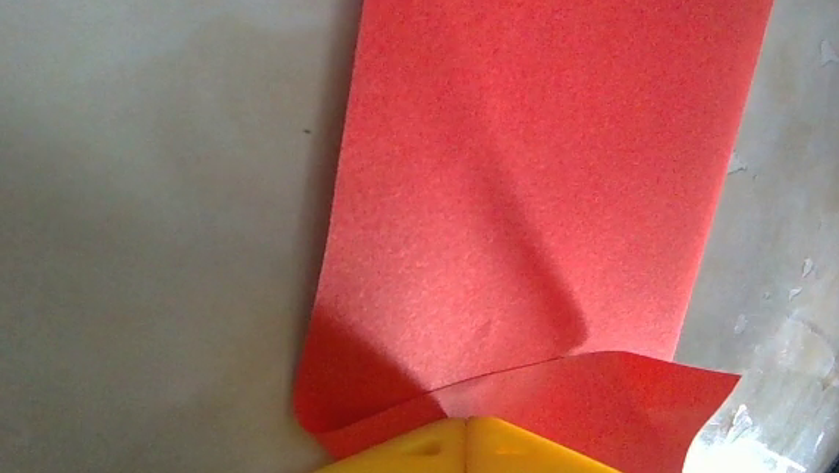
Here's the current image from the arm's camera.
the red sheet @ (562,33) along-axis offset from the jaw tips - 0.8 in.
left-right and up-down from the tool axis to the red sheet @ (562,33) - Right: 0.6 in, up: 2.4 in.
